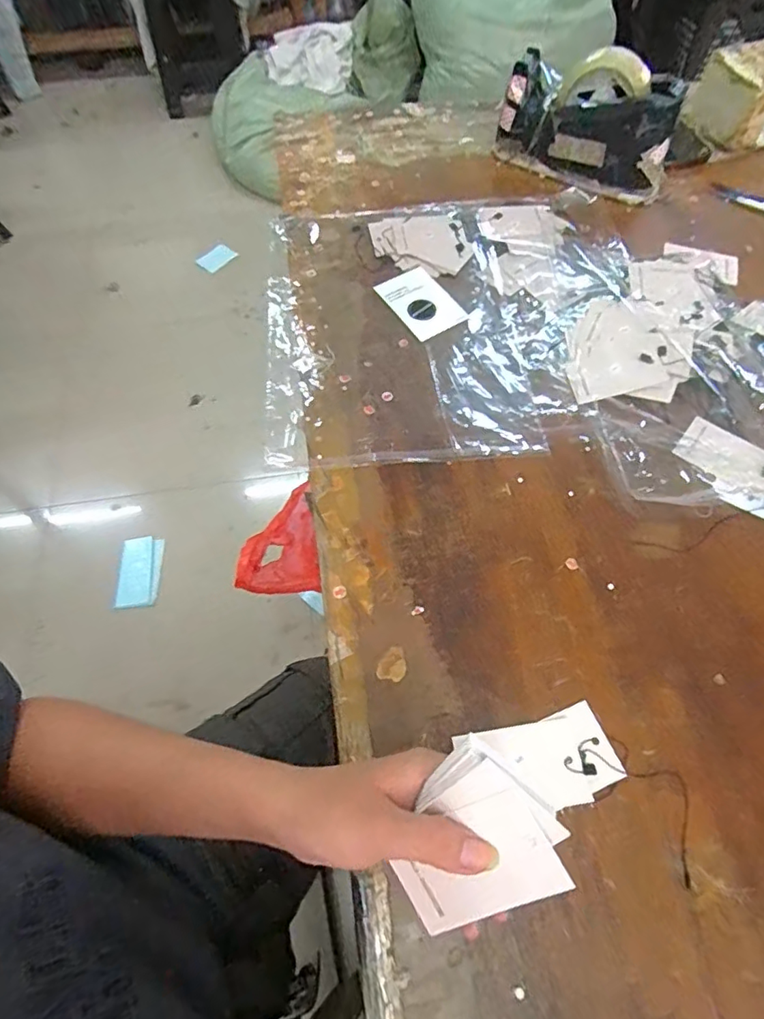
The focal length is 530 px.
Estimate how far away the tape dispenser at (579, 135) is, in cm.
63.4
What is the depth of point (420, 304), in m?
0.558
